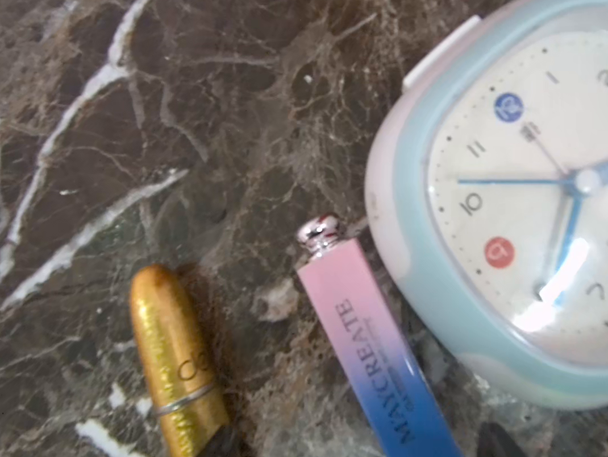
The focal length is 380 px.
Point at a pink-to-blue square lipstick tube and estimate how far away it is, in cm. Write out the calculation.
Position in the image: (373, 352)
Edge pixels: (345, 370), (405, 340)
Size in pixels = sqrt((405 - 345)**2 + (370 - 340)**2) = 67 px
True size ~ 1.9 cm
Distance from the camera = focal length * true size / size in pixels = 380 * 1.9 / 67 = 10.8 cm
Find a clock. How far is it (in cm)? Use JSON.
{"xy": [582, 184], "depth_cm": 9.6}
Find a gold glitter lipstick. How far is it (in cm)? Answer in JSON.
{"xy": [180, 374], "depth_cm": 11.8}
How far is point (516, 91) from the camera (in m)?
0.104
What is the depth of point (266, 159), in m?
0.139
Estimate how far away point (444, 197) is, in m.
0.100
